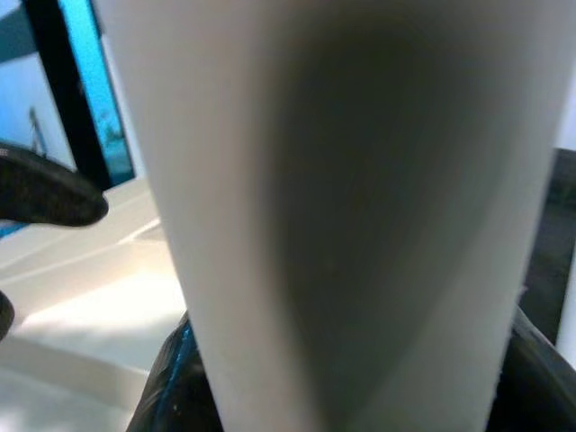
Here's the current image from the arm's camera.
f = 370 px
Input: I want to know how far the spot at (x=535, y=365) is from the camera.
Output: 60 millimeters.
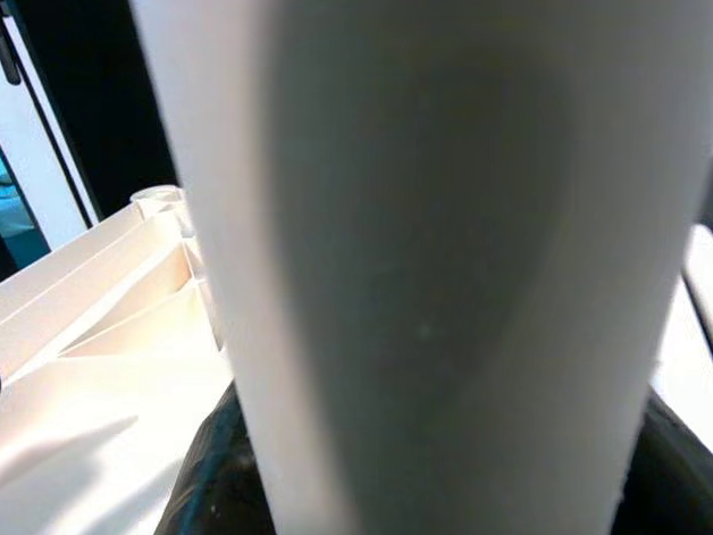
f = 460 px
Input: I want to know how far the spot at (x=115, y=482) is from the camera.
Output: 205 millimeters.
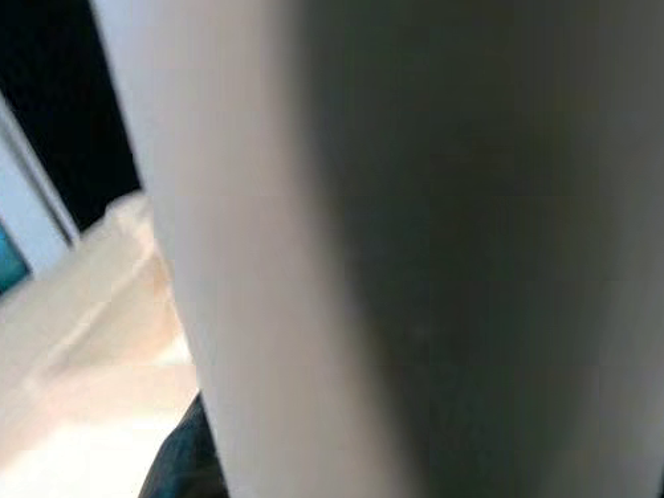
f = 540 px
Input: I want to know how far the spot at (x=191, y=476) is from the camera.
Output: 61 millimeters.
